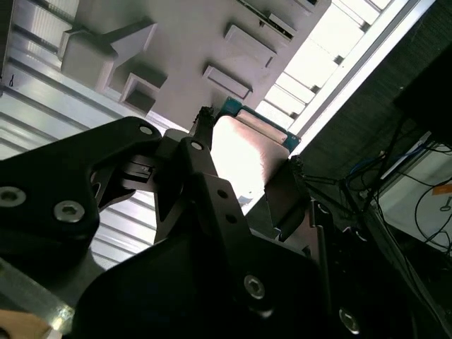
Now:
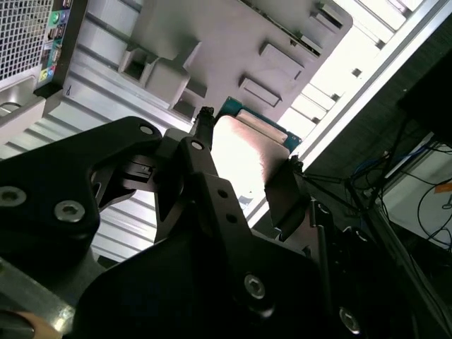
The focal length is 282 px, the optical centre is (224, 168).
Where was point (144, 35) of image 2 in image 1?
[90, 15]
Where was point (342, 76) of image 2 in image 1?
[321, 64]
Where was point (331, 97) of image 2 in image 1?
[310, 88]
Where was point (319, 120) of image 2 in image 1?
[298, 115]
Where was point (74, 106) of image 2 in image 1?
[20, 99]
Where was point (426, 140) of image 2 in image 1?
[424, 139]
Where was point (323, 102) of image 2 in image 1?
[301, 94]
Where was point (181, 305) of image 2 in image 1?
on the gripper
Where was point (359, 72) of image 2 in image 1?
[342, 59]
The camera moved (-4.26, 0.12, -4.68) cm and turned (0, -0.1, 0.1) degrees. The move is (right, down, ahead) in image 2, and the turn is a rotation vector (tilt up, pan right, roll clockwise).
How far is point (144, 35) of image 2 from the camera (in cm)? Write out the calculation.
Same point in image 1: (90, 15)
Lens distortion: small
Without the rotation = (90, 15) rotated by (0, 0.1, -0.1) degrees = (90, 15)
Shift in x = 90 - 144 = -54 px
Pixels from centre = 90 - 224 = -134 px
Depth = (focal length · move right - pixels from centre · move ahead) / shift = (282 · (-4.26) - (-134) · (-4.68)) / (-54) = (-1201.32 - 627.12) / (-54) = -1828.44 / (-54) = 33.9 cm
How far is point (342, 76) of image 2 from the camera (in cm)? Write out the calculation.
Same point in image 1: (321, 64)
Lens distortion: small
Without the rotation = (321, 64) rotated by (0, 0.1, -0.1) degrees = (321, 64)
Shift in x = 321 - 342 = -21 px
Pixels from centre = 321 - 224 = 97 px
Depth = (focal length · move right - pixels from centre · move ahead) / shift = (282 · (-4.26) - 97 · (-4.68)) / (-21) = (-1201.32 - (-453.96)) / (-21) = -747.36 / (-21) = 35.6 cm
